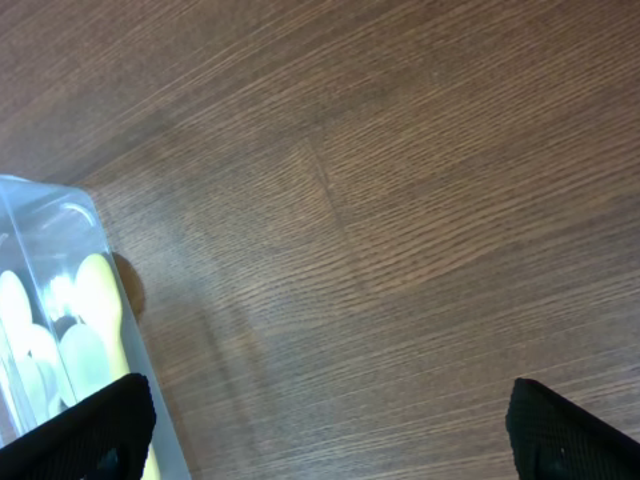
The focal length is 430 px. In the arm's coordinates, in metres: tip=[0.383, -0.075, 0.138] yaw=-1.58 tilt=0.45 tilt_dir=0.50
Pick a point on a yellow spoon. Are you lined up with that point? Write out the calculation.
Yellow spoon: at (100, 306)
Spot straight below the gripper: (392, 290)
Error right in the image ≈ -0.193 m
Error up in the image ≈ -0.019 m
Image right, in the arm's axes = (cos(yaw), sin(yaw)) = (cos(-1.58), sin(-1.58)) = (-0.009, -1.000)
Image up, in the arm's axes = (-sin(yaw), cos(yaw)) = (1.000, -0.009)
Move = error right × image right + error up × image up = -0.193 × (-0.009, -1.000) + (-0.019) × (1.000, -0.009) = (-0.017, 0.193) m
New position = tip + move = (0.383, -0.075) + (-0.017, 0.193) = (0.366, 0.118) m
Distance to move = √((-0.017)² + 0.193²) = 0.194 m
Lined up (within 0.02 m)? 0.194 ≥ 0.02, so no
